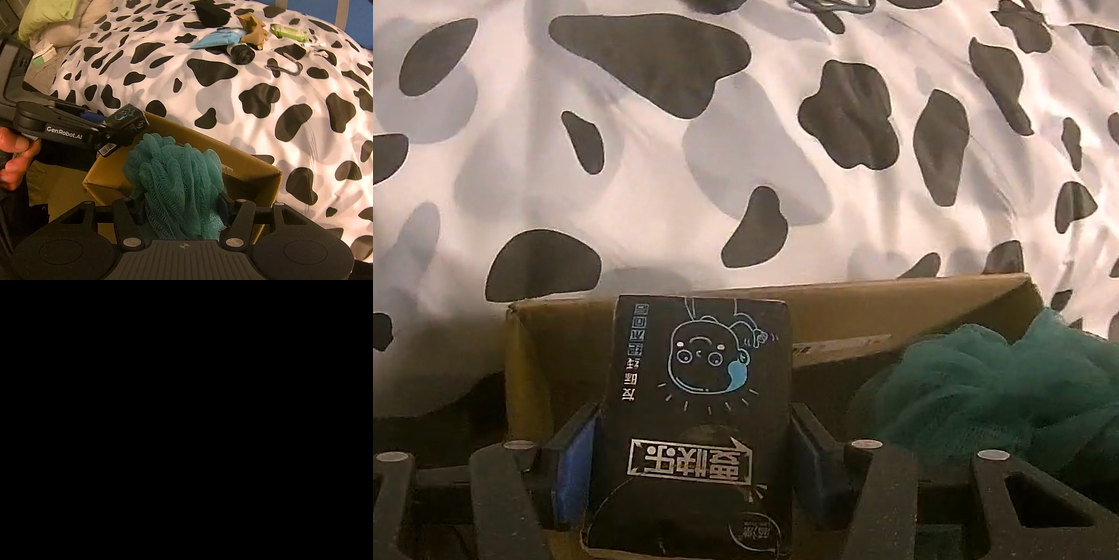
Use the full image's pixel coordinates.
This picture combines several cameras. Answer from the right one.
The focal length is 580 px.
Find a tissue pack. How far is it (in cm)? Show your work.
Location: (700, 428)
Edge pixels: (601, 422), (788, 432)
Size in pixels = √((788 − 601)² + (432 − 422)²) = 187 px
Physical size ≈ 4.5 cm
Depth = focal length × physical size / size in pixels = 580 × 4.5 / 187 = 14.0 cm
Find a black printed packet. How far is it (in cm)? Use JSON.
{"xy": [700, 389], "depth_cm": 14.1}
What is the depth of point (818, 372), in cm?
30.1
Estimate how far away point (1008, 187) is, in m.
0.331
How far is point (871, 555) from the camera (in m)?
0.067
